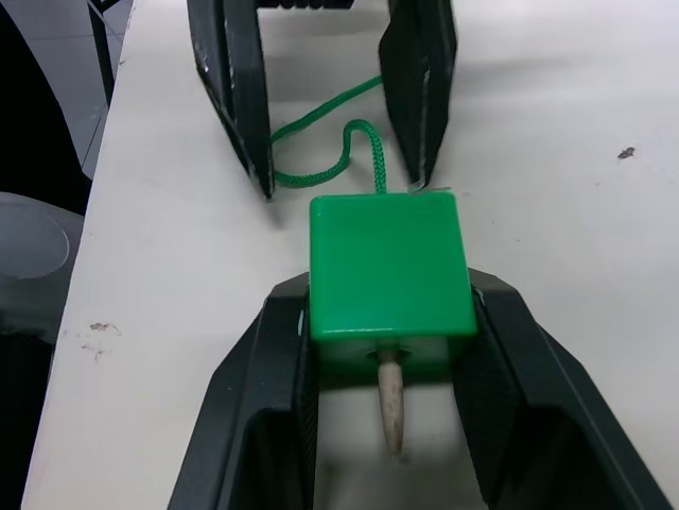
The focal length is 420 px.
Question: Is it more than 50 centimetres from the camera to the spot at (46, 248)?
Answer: no

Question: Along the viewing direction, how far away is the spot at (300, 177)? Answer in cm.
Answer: about 11.8 centimetres

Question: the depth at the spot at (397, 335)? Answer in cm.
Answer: about 7.0 centimetres

